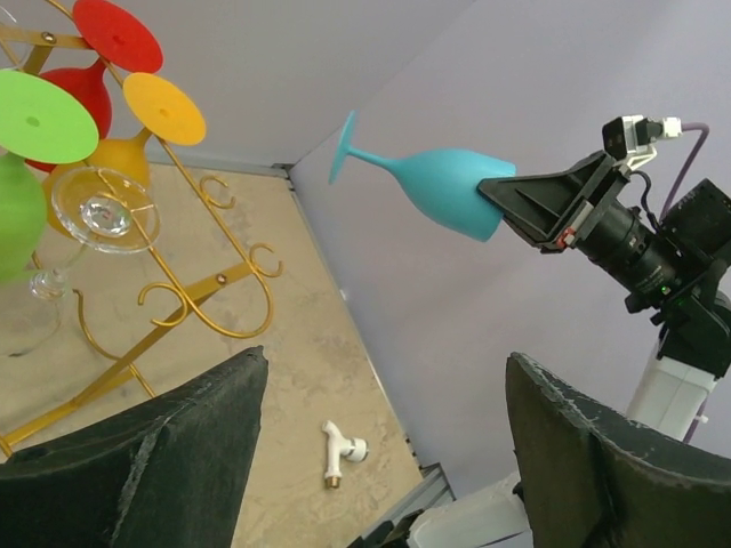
The camera is separated from pixel (x=576, y=43) by 0.78 meters.
The camera is separated from pixel (x=288, y=270) by 0.98 meters.
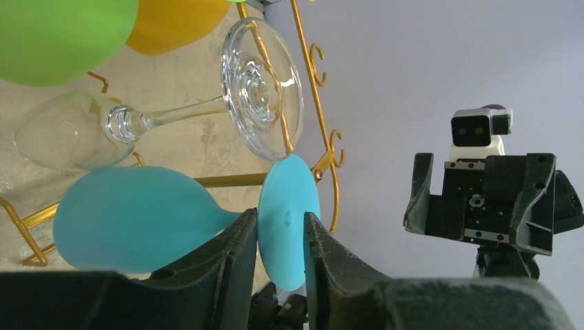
The camera is separated from pixel (x=246, y=268) by 0.11 meters.
The camera is separated from pixel (x=113, y=187) by 0.19 meters.
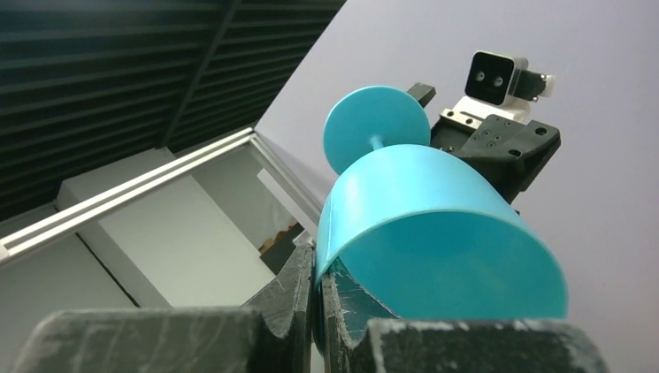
The camera is separated from pixel (x=348, y=100) by 0.25 meters.
The camera is separated from pixel (x=265, y=27) by 3.03 meters.
